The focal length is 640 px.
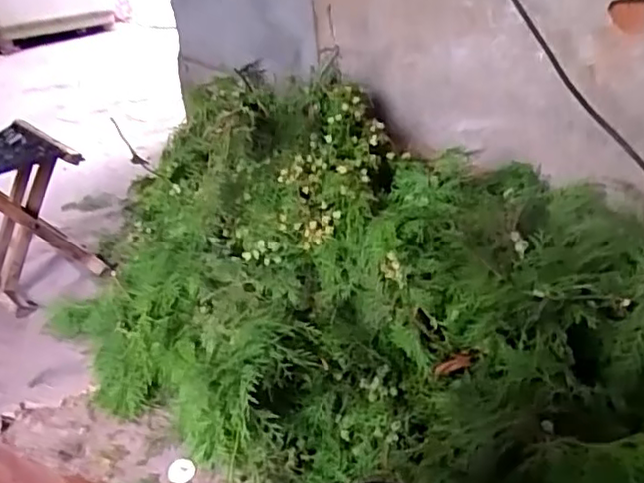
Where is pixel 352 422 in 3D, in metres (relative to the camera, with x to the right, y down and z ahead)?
(0.044, 0.256, 0.904)

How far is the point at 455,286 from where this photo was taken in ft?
3.026

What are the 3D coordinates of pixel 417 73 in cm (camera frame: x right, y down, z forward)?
(19.0, -33.5, 127.5)

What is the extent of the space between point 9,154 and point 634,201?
1.232m

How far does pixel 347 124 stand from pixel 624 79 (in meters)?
0.465

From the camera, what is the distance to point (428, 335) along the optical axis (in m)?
0.994

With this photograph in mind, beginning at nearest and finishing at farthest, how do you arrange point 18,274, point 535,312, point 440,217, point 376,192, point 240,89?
point 535,312
point 440,217
point 376,192
point 240,89
point 18,274

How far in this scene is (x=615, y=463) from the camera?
0.585 m

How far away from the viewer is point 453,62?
1.211m

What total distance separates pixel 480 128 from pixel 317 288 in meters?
0.441

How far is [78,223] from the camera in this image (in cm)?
171.7

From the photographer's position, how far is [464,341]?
96.3 cm

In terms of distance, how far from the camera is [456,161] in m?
1.068

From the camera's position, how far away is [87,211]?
1759 millimetres

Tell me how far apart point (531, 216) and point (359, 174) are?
30.6 centimetres

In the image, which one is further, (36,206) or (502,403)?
(36,206)

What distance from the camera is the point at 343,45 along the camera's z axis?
53.70 inches

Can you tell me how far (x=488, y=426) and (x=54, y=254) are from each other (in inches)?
42.13

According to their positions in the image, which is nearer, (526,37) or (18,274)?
(526,37)

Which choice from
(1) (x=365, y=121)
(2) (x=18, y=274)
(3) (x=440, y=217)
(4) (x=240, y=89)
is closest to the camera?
(3) (x=440, y=217)

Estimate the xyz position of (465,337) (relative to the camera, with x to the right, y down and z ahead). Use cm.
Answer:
(21.4, 14.4, 95.8)

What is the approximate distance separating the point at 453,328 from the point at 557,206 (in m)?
0.313

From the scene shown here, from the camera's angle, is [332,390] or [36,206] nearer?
[332,390]
